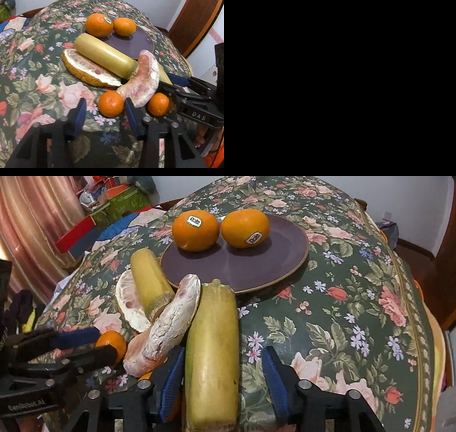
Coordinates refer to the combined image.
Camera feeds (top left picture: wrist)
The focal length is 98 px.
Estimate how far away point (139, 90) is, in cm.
13.1
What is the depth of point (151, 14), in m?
1.495
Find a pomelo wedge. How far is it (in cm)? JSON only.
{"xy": [142, 82], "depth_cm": 13.3}
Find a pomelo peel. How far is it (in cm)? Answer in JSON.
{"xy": [86, 71], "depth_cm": 14.1}
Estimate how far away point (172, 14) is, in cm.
148.0
